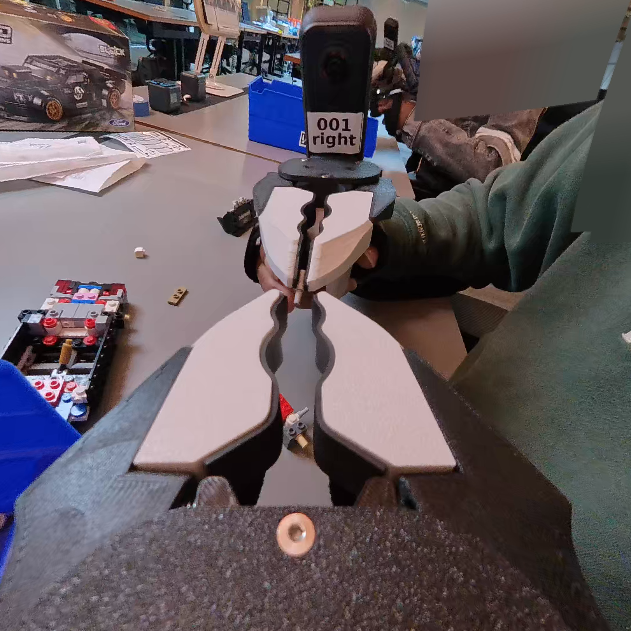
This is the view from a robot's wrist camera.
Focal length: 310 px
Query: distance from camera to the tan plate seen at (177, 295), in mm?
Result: 287 mm
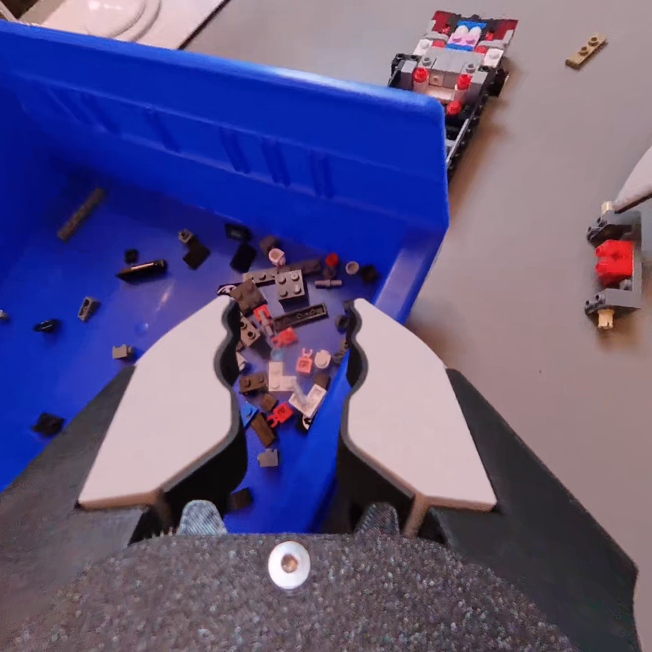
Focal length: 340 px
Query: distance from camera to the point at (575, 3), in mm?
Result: 231 mm
